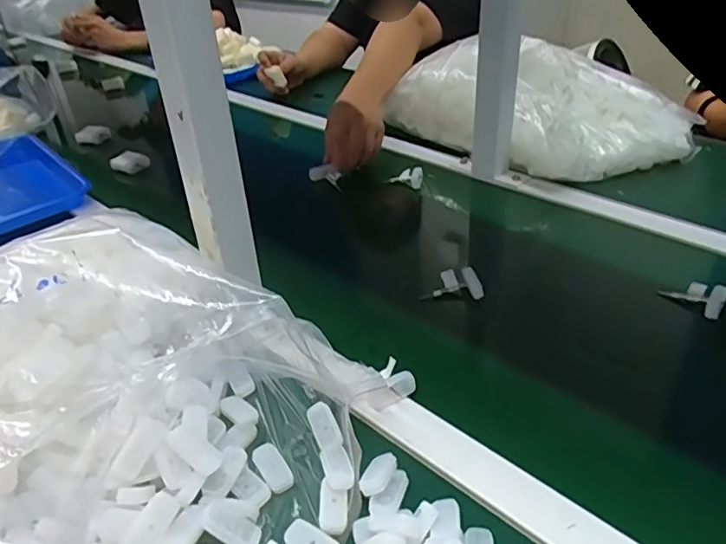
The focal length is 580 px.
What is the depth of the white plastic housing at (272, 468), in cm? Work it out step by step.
Edge pixels: (258, 446), (287, 490)
Real span ≈ 3.9 cm
Apparent span = √((287 − 258)² + (490 − 446)²) = 53 px
Distance from the camera = focal length × real span ÷ apparent span = 580 × 3.9 ÷ 53 = 42.7 cm
